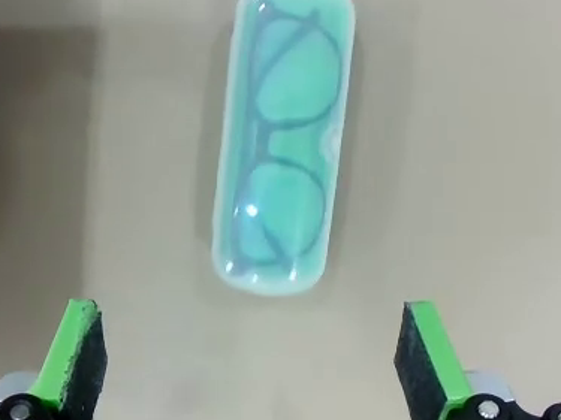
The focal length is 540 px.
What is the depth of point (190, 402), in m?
0.321
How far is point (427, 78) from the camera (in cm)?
27.9
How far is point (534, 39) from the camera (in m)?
0.270
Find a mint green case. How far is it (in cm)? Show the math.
Pixel: (292, 38)
Opposite edges: (223, 129), (340, 142)
Size in pixels = sqrt((340 - 223)^2 + (142 - 129)^2) = 118 px
Actual size ≈ 6.1 cm
Depth = focal length * actual size / size in pixels = 540 * 6.1 / 118 = 27.9 cm
